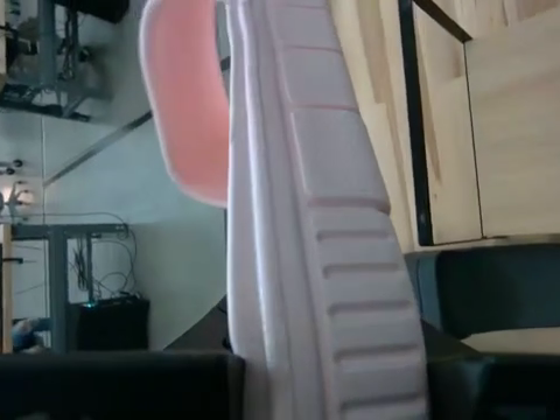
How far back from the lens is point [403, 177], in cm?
48 cm

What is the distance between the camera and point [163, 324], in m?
2.70 m

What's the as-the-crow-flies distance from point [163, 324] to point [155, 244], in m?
0.59 m

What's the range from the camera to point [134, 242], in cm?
303 cm

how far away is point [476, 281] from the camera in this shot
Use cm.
38 cm

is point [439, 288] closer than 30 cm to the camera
no

